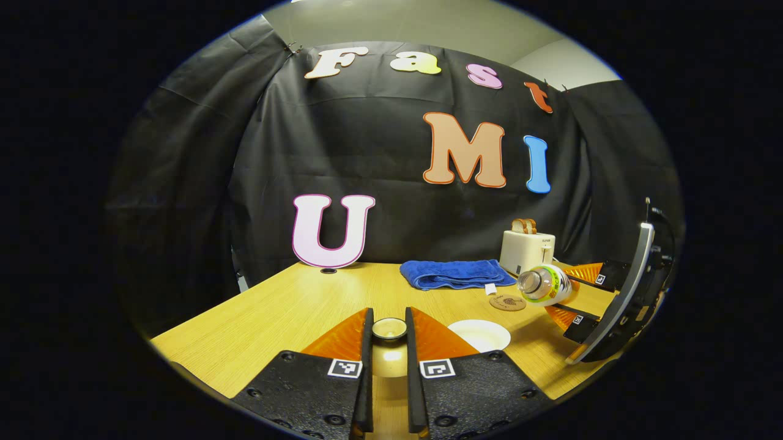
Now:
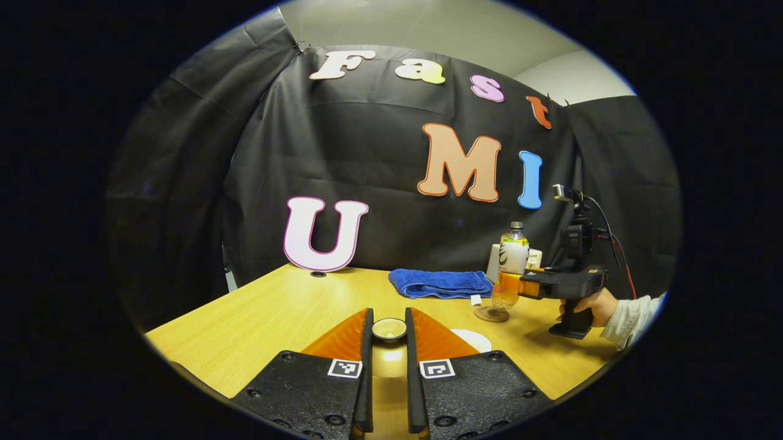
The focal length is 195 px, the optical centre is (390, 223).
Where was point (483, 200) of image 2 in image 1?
[491, 186]
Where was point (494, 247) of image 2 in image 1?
[506, 233]
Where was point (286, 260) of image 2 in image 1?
[296, 259]
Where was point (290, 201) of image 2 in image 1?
[296, 200]
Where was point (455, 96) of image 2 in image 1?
[453, 85]
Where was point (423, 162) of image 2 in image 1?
[427, 152]
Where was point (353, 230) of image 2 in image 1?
[361, 224]
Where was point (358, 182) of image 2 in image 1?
[363, 176]
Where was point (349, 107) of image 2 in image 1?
[347, 103]
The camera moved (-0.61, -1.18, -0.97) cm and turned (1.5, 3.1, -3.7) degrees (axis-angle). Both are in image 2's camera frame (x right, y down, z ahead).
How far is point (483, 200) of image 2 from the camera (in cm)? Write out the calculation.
In image 1: (491, 186)
Lens distortion: too large to triangulate
Depth ≈ 64.4 cm
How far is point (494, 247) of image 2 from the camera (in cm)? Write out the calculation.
In image 1: (506, 233)
Lens distortion: too large to triangulate
Depth ≈ 61.9 cm
